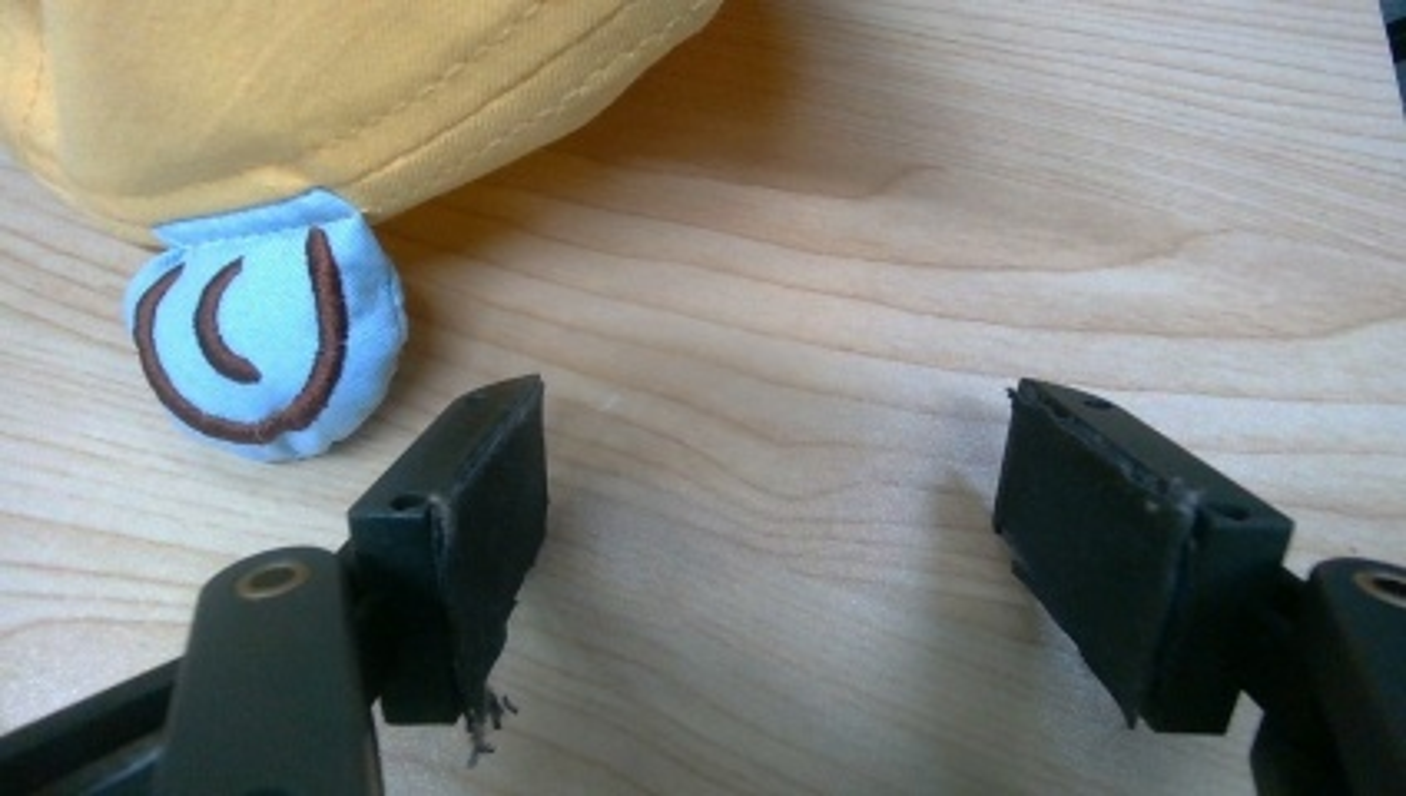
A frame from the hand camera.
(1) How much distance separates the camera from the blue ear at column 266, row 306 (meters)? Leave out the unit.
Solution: 0.098
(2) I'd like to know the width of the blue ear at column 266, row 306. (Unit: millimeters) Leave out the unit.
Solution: 38
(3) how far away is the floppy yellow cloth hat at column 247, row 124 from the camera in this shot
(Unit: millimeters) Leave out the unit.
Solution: 94
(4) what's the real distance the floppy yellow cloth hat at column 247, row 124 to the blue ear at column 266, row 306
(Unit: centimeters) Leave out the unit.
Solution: 2.4
